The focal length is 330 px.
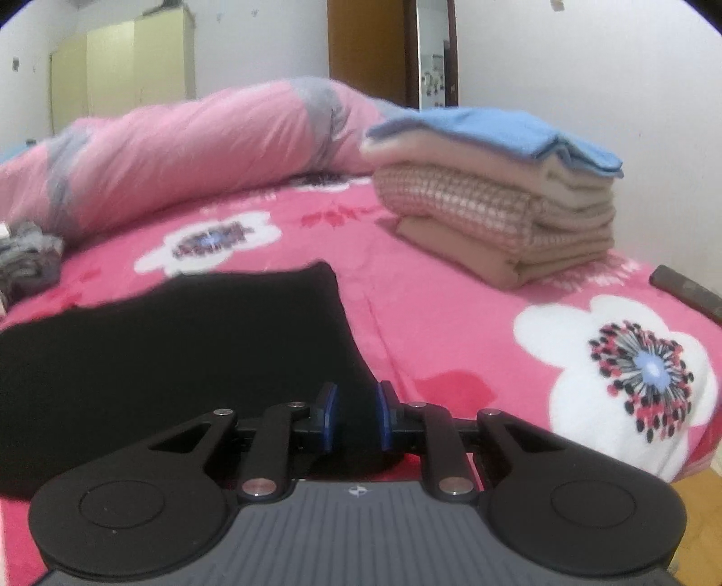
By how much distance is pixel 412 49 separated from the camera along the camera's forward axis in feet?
7.152

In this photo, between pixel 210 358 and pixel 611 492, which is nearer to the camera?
pixel 611 492

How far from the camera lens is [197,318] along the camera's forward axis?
0.286 metres

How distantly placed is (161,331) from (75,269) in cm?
41.0

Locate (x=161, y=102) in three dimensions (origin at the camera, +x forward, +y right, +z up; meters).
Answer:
(1.630, -1.280, 1.334)

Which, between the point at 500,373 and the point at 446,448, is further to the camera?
the point at 500,373

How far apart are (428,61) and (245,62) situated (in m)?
1.484

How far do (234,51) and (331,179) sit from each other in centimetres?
209.2

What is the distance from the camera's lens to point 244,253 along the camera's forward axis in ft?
1.475

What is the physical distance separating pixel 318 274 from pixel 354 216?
250 mm

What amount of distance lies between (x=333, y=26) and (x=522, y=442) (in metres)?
2.589

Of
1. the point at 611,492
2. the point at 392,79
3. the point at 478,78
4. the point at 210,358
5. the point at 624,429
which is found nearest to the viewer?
the point at 611,492

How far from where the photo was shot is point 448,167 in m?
0.346

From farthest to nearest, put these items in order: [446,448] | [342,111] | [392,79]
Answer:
[392,79]
[342,111]
[446,448]

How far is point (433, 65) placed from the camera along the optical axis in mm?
2245

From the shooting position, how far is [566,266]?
1.134 ft

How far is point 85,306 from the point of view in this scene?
1.146 ft

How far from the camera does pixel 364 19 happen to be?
1831 mm

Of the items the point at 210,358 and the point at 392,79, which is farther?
the point at 392,79

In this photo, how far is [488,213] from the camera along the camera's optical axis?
30.1 centimetres

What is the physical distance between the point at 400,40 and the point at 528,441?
3028 millimetres

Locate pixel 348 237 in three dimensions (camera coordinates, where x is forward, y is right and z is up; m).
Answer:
(0.482, -0.012, 0.099)

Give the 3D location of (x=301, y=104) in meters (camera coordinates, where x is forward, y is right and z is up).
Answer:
(0.687, -0.132, 0.477)
